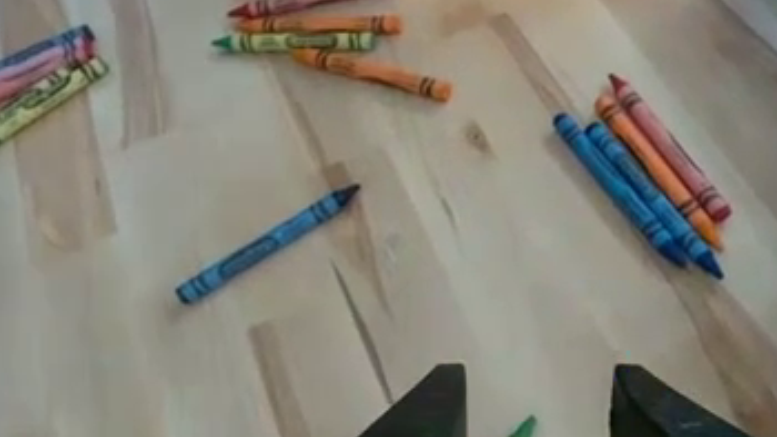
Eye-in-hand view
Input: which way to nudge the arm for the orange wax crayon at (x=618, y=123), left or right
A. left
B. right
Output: B. right
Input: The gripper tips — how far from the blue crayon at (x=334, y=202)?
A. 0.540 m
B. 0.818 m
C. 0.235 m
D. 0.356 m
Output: C. 0.235 m
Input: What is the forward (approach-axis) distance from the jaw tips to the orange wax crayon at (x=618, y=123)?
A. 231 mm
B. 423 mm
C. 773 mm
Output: A. 231 mm
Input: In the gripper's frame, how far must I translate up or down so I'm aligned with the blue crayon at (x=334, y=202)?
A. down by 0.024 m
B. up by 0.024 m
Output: A. down by 0.024 m
